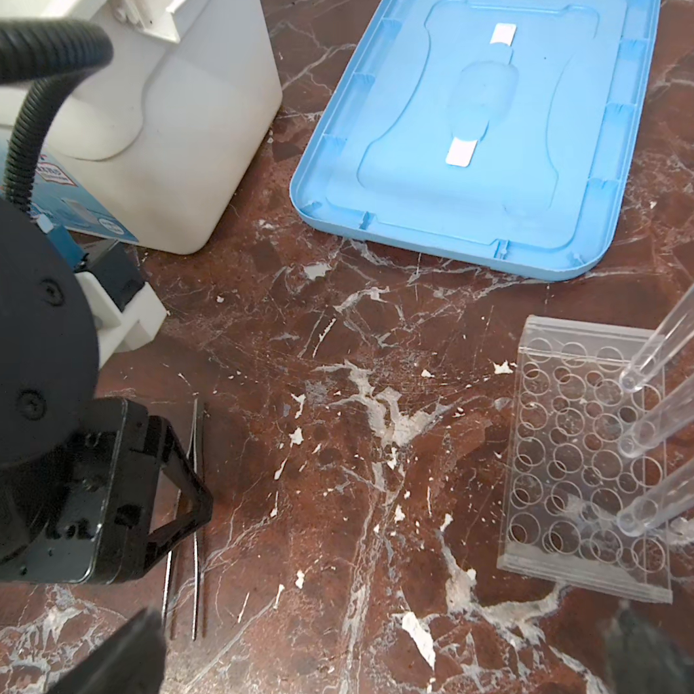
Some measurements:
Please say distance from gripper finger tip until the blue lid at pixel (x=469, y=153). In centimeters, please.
That's about 34.9 cm.

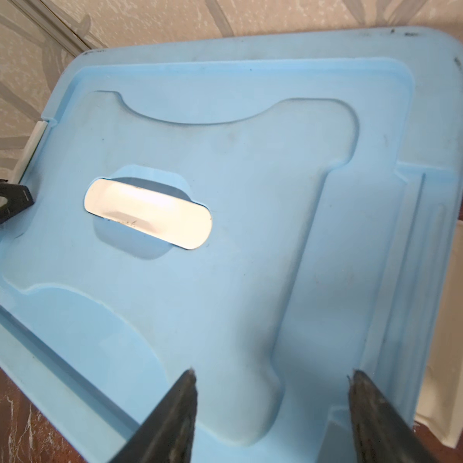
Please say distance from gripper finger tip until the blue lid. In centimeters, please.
That's about 11.1 cm.

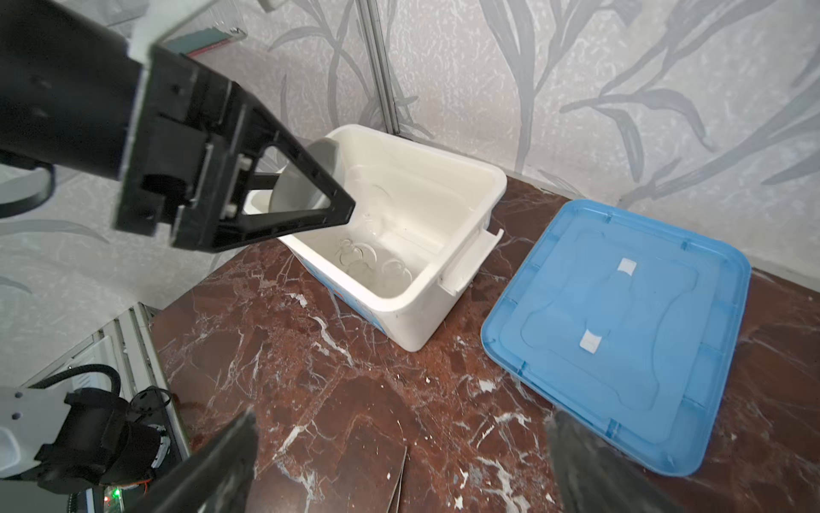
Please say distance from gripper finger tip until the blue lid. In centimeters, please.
That's about 42.1 cm.

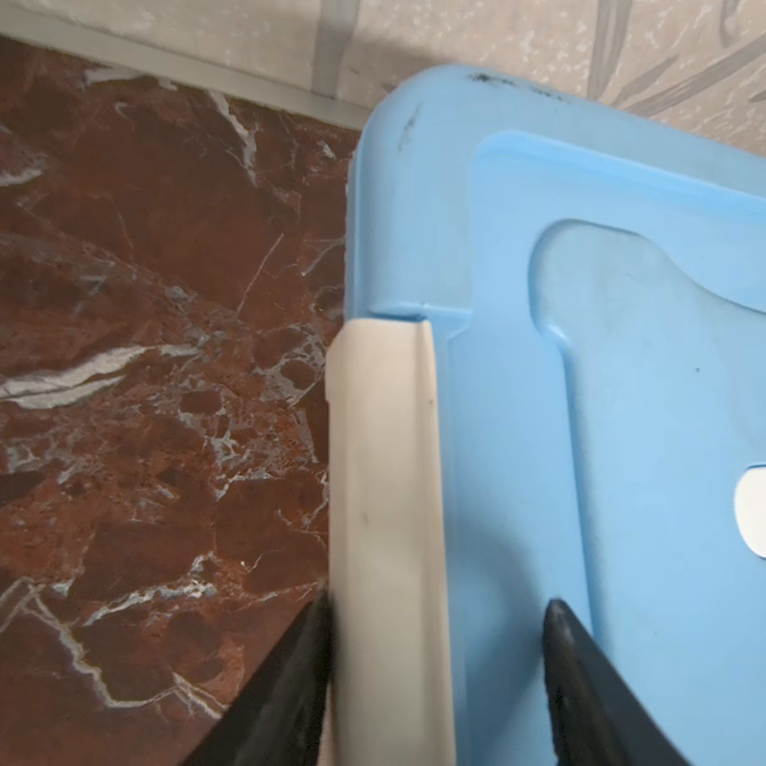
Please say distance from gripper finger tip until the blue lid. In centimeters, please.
That's about 11.7 cm.

